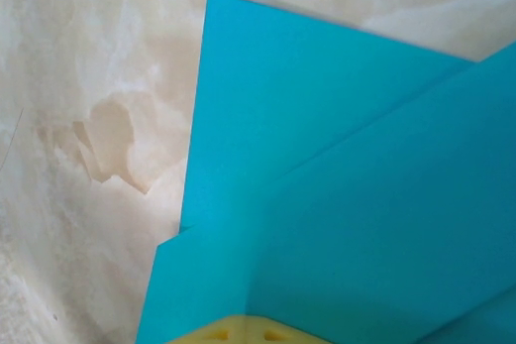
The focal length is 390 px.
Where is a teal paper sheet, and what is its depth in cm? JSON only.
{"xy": [433, 208], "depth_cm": 5.9}
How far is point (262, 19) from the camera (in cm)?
7.1
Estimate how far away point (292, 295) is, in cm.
8.1
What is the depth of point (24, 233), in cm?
20.6
